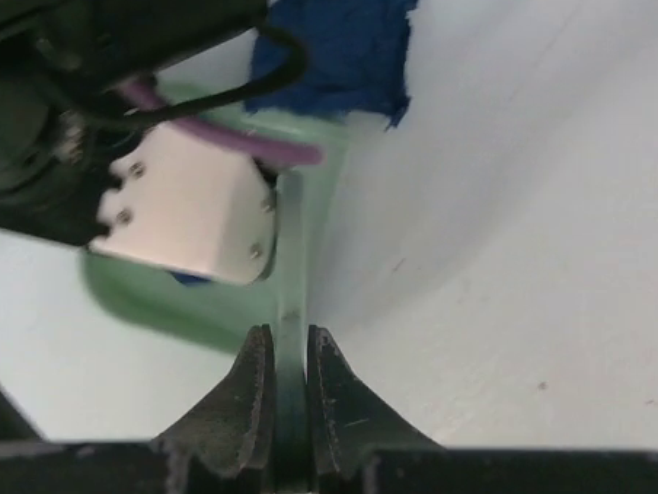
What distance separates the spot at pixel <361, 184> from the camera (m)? ~0.330 m
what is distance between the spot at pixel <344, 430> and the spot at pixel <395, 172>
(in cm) ~25.9 cm
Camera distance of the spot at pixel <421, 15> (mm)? ~327 mm
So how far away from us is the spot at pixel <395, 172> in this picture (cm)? ~32.8 cm
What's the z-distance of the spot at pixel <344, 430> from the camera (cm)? ~8.0 cm
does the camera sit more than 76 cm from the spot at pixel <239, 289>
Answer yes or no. No
